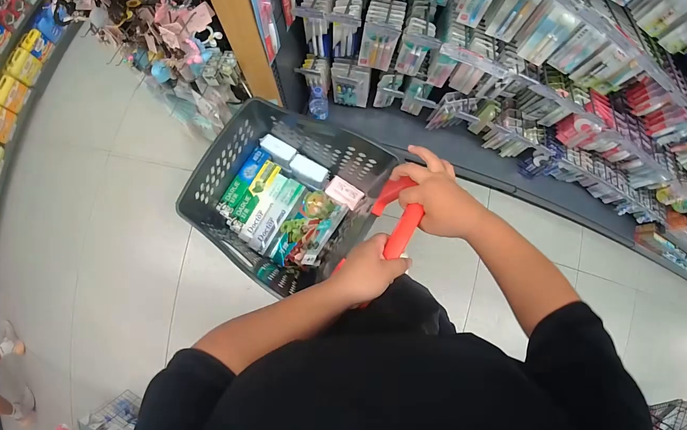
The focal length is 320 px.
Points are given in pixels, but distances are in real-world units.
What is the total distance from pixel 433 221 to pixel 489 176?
89.7 cm

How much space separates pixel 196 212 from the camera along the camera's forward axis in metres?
0.859

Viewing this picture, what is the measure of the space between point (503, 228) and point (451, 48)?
1.589ft

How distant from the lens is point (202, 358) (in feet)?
0.892

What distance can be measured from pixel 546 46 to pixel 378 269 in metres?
0.657

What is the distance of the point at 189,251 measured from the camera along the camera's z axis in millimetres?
1182

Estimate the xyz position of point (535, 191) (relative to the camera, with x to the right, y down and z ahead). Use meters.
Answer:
(0.798, -0.113, 1.179)

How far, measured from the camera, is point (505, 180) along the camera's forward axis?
1.150m

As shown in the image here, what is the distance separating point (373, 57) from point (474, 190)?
0.733 meters

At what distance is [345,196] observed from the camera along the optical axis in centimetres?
95.4

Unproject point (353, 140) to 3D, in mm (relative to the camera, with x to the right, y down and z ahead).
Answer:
(24, -173, 734)

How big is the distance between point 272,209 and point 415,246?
57.7 centimetres

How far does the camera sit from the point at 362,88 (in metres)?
1.017

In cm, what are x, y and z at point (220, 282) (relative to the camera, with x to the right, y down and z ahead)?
(-48.4, 25.7, 118.8)

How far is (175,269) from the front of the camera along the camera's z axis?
46.43 inches

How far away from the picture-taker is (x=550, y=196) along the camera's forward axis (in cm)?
118.1

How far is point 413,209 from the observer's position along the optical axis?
16.80 inches
